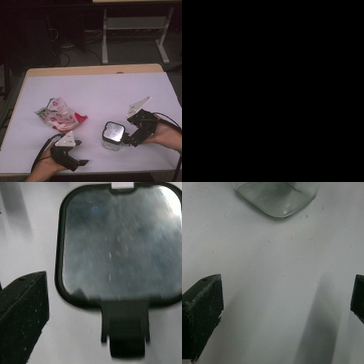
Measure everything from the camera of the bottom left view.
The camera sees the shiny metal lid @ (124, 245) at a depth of 12.2 centimetres.
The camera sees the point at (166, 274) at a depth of 11.4 centimetres.
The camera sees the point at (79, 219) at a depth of 13.1 centimetres.
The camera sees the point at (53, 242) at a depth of 22.1 centimetres.
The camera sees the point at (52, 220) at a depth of 22.8 centimetres.
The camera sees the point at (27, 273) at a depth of 21.7 centimetres.
